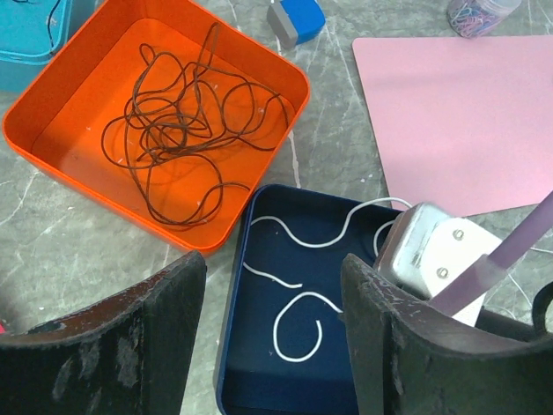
Which half of the photo should I crop off to remove the part of the orange tray @ (77, 94), left or right? Answer in JSON.
Answer:
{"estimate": "left"}
Which side edge of the image is the orange tray @ (77, 94) not close to, right or left? Answer in JSON.
Answer:
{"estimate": "right"}
